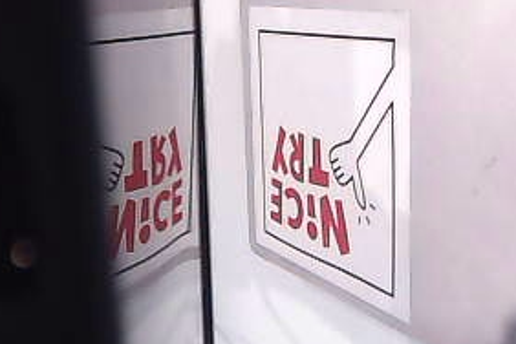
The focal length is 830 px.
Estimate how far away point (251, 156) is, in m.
0.316
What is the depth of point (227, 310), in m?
0.396
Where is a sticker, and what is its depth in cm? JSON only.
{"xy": [332, 70], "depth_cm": 26.3}
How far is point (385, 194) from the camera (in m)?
0.246
